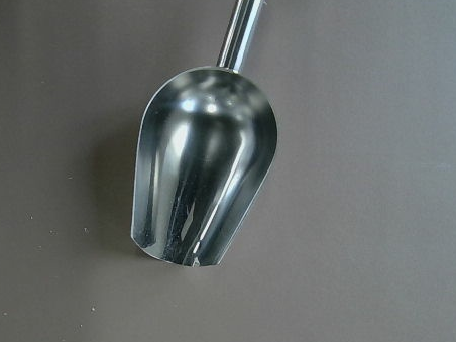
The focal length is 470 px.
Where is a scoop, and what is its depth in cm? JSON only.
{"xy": [203, 188], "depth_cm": 35.4}
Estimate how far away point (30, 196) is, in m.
0.37
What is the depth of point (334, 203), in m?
0.37
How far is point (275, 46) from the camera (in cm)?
36.8
